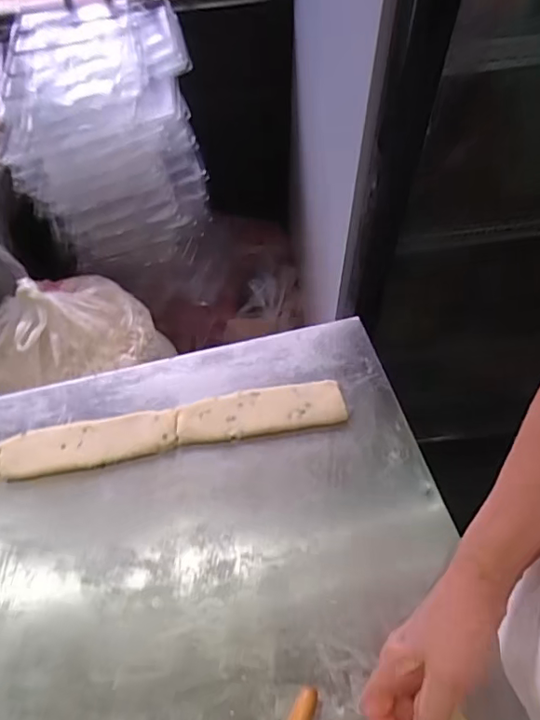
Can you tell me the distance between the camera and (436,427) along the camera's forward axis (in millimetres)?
1252

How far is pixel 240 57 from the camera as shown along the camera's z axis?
1.096 m

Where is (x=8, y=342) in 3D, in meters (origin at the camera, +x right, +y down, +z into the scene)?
(-0.408, -0.027, 0.799)

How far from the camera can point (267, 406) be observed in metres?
0.620

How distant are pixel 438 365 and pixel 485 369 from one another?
100mm

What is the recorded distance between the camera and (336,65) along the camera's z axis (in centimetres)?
119.5

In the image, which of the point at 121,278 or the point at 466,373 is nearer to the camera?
the point at 121,278

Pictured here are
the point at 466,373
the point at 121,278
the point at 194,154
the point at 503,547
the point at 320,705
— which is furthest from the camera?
the point at 466,373

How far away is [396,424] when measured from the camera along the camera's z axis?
2.040 ft

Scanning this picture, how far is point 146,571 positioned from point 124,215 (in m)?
0.651

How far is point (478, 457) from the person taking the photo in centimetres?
126.2

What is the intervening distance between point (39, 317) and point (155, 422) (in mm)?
323

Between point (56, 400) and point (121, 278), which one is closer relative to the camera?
point (56, 400)

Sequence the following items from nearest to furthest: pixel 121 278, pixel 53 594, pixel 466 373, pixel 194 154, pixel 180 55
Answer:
pixel 53 594 → pixel 180 55 → pixel 194 154 → pixel 121 278 → pixel 466 373

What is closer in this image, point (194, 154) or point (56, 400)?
point (56, 400)

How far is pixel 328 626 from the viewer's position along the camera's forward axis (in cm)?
49.9

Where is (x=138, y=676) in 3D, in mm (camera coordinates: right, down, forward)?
(-123, 295, 474)

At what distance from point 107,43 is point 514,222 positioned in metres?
0.724

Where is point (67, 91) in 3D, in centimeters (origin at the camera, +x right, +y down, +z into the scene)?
(-31.7, -41.9, 81.6)

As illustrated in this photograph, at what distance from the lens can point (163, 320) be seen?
113.2 cm

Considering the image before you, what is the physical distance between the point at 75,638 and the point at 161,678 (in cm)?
9.2

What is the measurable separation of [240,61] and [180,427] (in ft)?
2.819

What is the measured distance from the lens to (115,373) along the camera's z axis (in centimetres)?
65.8
